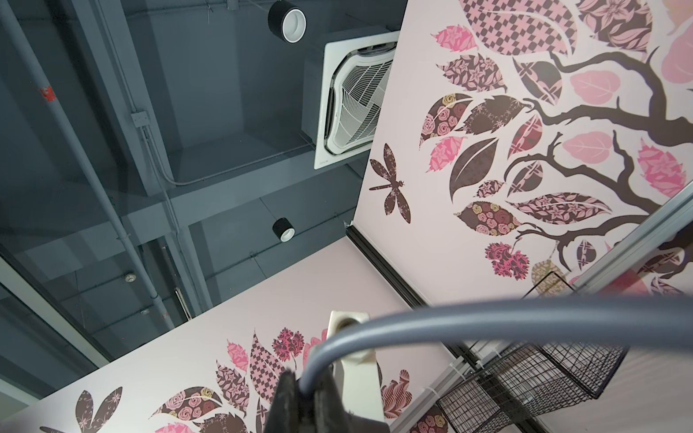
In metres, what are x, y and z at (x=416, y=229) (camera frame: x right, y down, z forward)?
(0.189, 0.034, 0.868)

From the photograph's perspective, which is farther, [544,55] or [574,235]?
[574,235]

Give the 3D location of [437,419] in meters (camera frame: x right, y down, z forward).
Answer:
(0.213, 0.459, 0.749)

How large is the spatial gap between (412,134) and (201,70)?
261.2 centimetres

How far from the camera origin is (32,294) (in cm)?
160.6

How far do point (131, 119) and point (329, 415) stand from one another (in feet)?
8.250

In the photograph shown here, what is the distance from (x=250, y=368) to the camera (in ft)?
2.498

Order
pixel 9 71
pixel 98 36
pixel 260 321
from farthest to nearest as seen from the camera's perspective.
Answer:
pixel 9 71, pixel 98 36, pixel 260 321

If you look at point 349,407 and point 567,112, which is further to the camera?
point 567,112

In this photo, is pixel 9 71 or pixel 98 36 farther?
pixel 9 71

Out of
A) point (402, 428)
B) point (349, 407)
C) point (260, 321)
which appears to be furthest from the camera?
point (260, 321)

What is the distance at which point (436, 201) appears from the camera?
78.0cm

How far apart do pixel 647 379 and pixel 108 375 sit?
1135 mm

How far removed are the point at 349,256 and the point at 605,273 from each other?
2.213 ft

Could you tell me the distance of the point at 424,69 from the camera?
2.248 feet

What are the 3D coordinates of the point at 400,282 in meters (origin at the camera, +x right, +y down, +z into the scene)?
(0.162, 0.194, 0.970)

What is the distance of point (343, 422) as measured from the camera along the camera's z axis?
0.233 feet

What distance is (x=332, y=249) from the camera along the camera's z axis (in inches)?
42.62

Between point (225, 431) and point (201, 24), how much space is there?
282.0 cm

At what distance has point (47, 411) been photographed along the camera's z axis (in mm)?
617

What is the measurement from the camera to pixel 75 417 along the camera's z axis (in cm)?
62.0

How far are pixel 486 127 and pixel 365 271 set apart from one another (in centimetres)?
56.7

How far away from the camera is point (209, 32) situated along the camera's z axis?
97.19 inches
